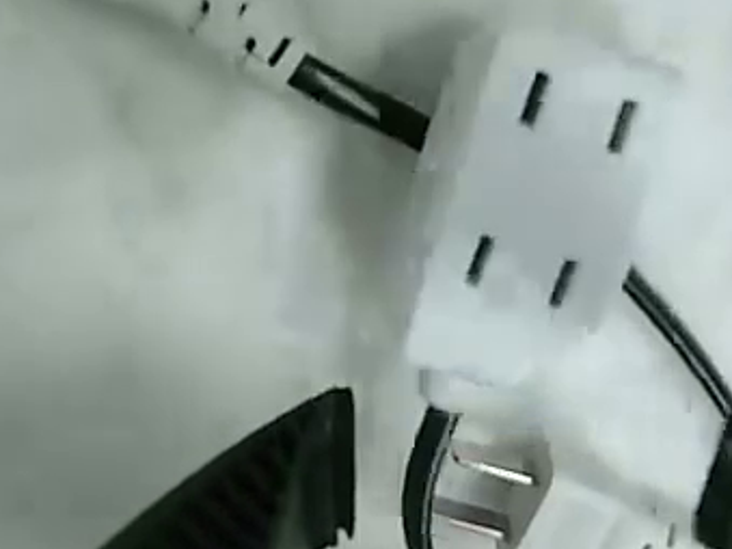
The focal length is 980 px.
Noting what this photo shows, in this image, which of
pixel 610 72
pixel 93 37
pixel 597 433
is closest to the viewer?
pixel 610 72

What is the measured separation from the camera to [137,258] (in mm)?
163

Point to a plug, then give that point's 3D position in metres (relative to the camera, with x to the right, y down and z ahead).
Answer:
(562, 530), at (0.034, 0.044, 0.167)

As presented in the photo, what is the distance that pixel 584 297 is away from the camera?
13.1 centimetres

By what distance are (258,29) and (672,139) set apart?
6.4 cm

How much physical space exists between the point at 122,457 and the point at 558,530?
0.079 m

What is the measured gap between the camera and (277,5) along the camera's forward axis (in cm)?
14.3

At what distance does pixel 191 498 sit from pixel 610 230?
0.205 feet

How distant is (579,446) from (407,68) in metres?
0.073

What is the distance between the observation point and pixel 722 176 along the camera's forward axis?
149mm

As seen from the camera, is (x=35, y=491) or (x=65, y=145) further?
(x=35, y=491)

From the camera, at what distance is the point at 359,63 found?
147 millimetres

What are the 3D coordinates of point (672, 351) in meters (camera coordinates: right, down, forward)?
(0.051, 0.013, 0.162)

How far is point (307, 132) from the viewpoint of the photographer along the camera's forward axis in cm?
15.2

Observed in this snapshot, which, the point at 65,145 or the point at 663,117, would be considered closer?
the point at 663,117

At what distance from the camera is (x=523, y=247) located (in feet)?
0.422

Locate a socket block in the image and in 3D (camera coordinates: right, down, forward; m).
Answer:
(545, 212), at (0.023, -0.008, 0.127)

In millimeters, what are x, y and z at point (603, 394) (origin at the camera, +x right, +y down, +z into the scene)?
(41, 21, 167)

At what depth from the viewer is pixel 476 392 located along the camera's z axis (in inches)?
6.65
